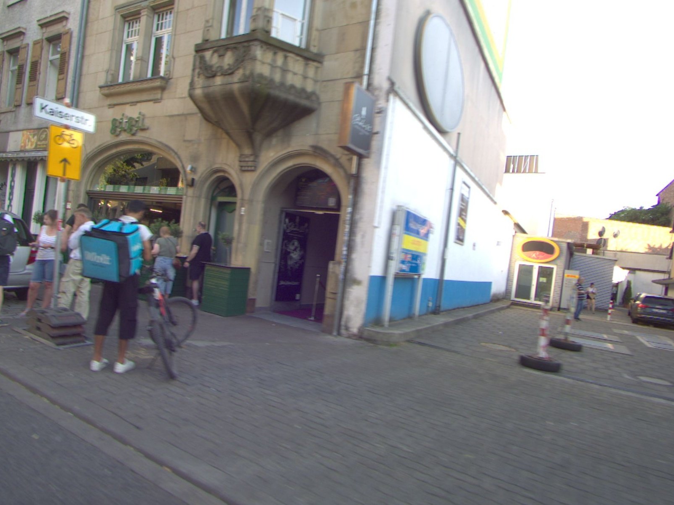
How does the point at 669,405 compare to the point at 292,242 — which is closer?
the point at 669,405

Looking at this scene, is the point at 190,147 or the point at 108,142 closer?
the point at 190,147

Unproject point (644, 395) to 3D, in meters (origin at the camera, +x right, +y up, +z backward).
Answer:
(4.25, -1.91, -5.84)

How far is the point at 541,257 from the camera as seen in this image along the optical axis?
2228 centimetres

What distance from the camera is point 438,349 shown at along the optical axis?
7.31 m

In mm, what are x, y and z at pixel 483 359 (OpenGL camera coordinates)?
(2436, -1722, -6966)

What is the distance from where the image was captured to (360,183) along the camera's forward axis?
7.67m

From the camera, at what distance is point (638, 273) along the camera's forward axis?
4085 centimetres

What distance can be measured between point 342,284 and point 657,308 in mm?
18083

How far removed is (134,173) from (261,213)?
7.67 meters

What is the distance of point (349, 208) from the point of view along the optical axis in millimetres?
7639

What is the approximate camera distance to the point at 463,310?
1357 centimetres

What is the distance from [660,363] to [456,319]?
4250mm

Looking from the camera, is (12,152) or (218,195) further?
(12,152)

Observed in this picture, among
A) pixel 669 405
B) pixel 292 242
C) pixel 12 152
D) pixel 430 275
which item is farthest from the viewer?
pixel 12 152

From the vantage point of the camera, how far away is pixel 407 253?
8.14 metres

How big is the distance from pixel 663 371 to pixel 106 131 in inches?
558

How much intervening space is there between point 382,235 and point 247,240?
3.00 meters

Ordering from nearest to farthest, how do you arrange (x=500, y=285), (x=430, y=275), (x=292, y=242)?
(x=292, y=242)
(x=430, y=275)
(x=500, y=285)

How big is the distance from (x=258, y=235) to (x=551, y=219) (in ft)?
176

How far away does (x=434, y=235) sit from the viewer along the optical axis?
10631mm

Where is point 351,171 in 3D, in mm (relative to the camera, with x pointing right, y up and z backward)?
(269, 1438, -7774)

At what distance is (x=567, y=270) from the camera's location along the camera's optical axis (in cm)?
2527
